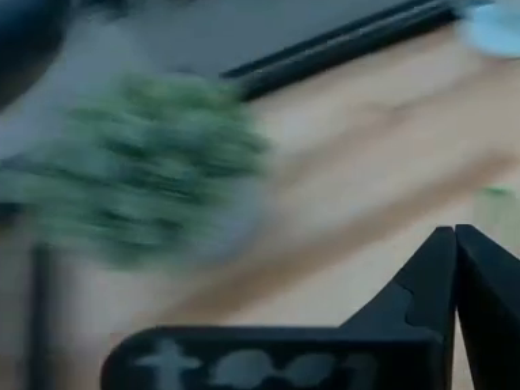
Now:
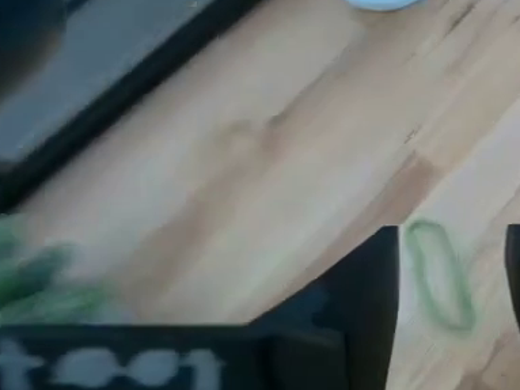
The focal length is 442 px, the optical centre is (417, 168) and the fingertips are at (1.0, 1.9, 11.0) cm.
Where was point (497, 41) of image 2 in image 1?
out of view
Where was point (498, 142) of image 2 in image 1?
out of view
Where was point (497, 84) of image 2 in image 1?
out of view
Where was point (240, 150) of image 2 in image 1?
[369, 120]
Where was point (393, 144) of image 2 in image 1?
[485, 139]
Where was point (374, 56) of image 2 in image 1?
[485, 83]
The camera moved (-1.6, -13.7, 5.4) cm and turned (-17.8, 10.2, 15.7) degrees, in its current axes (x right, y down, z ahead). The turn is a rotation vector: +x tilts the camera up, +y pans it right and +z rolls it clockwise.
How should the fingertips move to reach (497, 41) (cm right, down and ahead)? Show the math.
Match in image 1: out of view, so can't triangulate
Depth ≈ 34.5 cm
Right of the camera = (x - centre x) · depth / focal length = (497 - 417) · 34.5 / 442 = 6.2 cm
Down from the camera = (y - centre y) · depth / focal length = (41 - 168) · 34.5 / 442 = -9.9 cm
Offset = (right, down, depth) - fingertips = (6.2, -9.9, 34.5) - (1.0, 1.9, 11.0) = (5.2, -11.8, 23.5) cm
Between the fingers? no
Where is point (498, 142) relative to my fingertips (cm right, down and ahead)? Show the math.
Match in image 1: out of view, so can't triangulate
Depth ≈ 31.5 cm
Right of the camera = (x - centre x) · depth / focal length = (498 - 417) · 31.5 / 442 = 5.8 cm
Down from the camera = (y - centre y) · depth / focal length = (142 - 168) · 31.5 / 442 = -1.9 cm
Offset = (right, down, depth) - fingertips = (5.8, -1.9, 31.5) - (1.0, 1.9, 11.0) = (4.8, -3.8, 20.5) cm
Between the fingers? no
